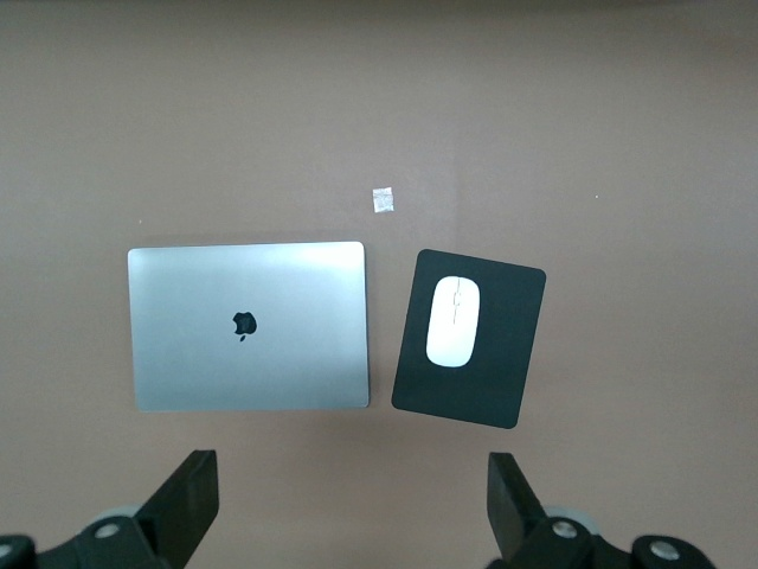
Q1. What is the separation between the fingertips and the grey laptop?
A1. 445 millimetres.

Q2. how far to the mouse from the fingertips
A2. 427 millimetres.

